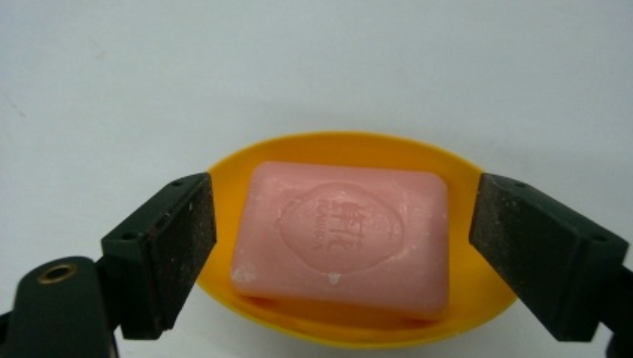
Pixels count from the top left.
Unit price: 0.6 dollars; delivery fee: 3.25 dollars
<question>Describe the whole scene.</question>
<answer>A pink bar of soap with a stamped oval emblem rests in a yellow-orange oval dish on a pale, plain surface. Dark gripper jaws reach in from the left and right, one on each side of the dish.</answer>
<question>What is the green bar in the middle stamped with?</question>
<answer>The bar is pink, not green; it has an oval emblem with lettering.</answer>
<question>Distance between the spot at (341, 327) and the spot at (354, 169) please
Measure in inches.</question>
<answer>2.2</answer>
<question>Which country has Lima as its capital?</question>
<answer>Peru</answer>
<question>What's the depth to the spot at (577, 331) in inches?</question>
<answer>2.7</answer>
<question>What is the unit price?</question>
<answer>The unit price is 0.6 dollars.</answer>
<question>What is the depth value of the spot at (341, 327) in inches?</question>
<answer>4.4</answer>
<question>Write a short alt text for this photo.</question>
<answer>A pink bar of soap sits in a yellow-orange oval dish between two dark gripper jaws.</answer>
